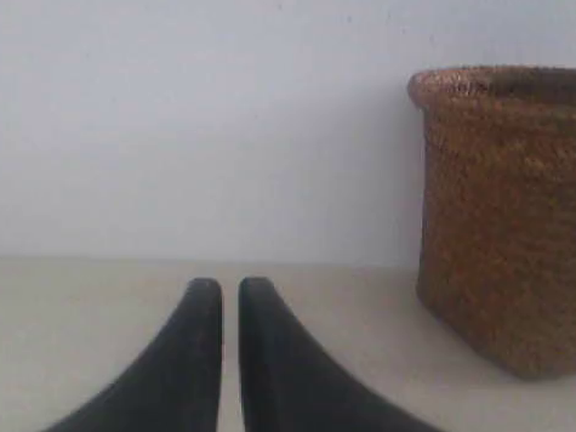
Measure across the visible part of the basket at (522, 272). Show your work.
True span ≈ 31.2 cm
Edges: (515, 67), (515, 373)
Apparent span = 373 − 67 = 306 px
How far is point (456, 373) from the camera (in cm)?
51.5
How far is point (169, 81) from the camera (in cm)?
64.5
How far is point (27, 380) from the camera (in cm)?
48.6
